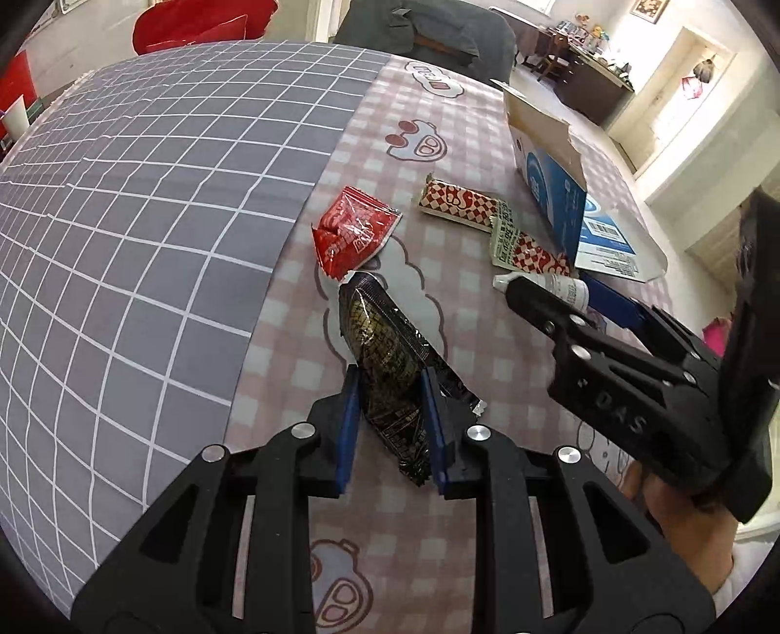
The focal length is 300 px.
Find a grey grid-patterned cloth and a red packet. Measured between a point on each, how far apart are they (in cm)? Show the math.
Grey grid-patterned cloth: pixel (146, 220), depth ≈ 13.7 cm
Red packet: pixel (354, 234), depth ≈ 14.7 cm
Gap across the image ≈ 13.5 cm
Depth gap = 14.7 - 13.7 = 1.0 cm
Distance = sqrt(gap across the image^2 + depth gap^2) = sqrt(13.5^2 + 1.0^2) = 13.5 cm
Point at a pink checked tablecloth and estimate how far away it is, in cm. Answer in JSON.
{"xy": [400, 527], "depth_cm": 10.5}
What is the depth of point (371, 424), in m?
0.12
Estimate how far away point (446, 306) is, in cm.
15.6
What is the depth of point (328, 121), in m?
0.20
